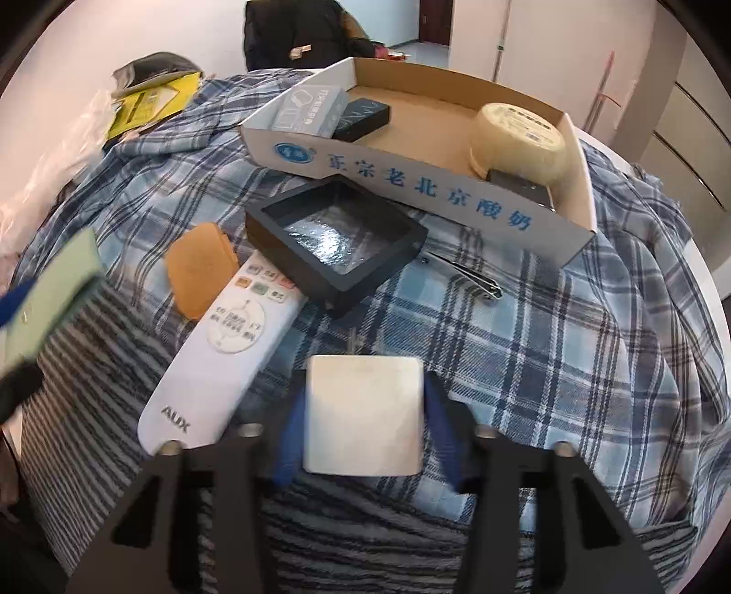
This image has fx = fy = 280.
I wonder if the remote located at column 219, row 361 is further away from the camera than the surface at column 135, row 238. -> no
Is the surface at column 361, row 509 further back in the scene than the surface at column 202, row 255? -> no
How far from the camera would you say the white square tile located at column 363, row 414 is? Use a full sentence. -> The white square tile located at column 363, row 414 lies at roughly 10.1 centimeters from the camera.
